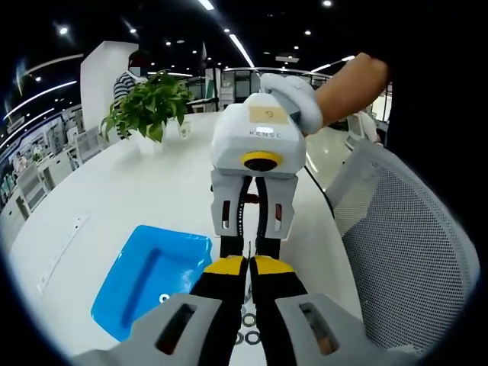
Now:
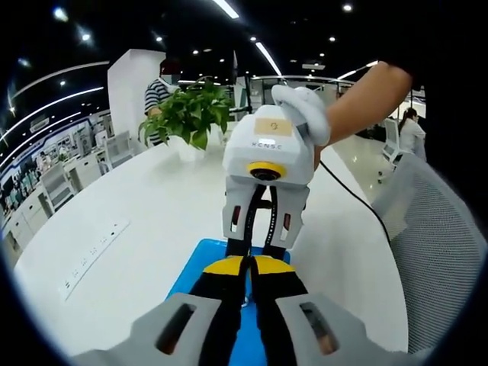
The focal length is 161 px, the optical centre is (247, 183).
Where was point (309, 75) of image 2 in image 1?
[283, 68]
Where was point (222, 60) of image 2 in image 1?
[194, 52]
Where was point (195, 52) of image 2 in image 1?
[168, 43]
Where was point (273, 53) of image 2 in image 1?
[246, 45]
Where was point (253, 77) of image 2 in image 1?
[225, 68]
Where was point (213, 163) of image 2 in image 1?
[171, 156]
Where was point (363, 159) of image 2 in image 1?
[333, 150]
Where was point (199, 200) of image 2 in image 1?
[149, 191]
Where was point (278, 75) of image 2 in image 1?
[251, 67]
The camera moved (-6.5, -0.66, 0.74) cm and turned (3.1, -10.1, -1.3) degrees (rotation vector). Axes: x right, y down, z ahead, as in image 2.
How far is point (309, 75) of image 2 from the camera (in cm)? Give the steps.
Match in image 1: (283, 68)
Lens distortion: too large to triangulate
Estimated depth ≈ 471.2 cm
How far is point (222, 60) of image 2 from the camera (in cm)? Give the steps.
Match in image 1: (194, 52)
Lens distortion: too large to triangulate
Estimated depth ≈ 376.5 cm
